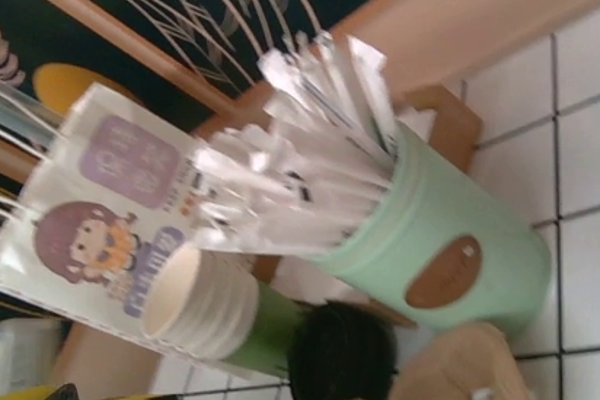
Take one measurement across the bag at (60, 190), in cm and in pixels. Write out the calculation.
Actual size: about 21.1 cm
Endpoints: (20, 298), (100, 86)
Apparent size = sqrt((100 - 20)^2 + (298 - 86)^2) = 227 px
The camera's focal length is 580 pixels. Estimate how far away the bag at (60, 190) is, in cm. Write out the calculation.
Distance = focal length * actual size / apparent size = 580 * 21.1 / 227 = 53.9 cm
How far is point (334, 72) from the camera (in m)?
0.327
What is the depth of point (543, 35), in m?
0.530
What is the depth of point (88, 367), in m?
0.808
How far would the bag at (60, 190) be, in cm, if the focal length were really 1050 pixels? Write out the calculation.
Distance = focal length * actual size / apparent size = 1050 * 21.1 / 227 = 97.6 cm
